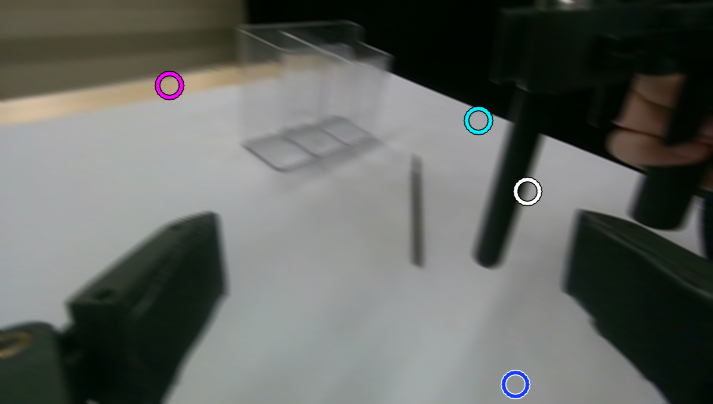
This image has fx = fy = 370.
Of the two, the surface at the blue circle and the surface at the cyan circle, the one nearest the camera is the surface at the blue circle.
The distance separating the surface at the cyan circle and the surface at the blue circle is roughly 355 mm.
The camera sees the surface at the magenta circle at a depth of 454 mm.
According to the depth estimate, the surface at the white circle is 348 mm from the camera.
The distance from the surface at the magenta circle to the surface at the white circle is 435 mm.
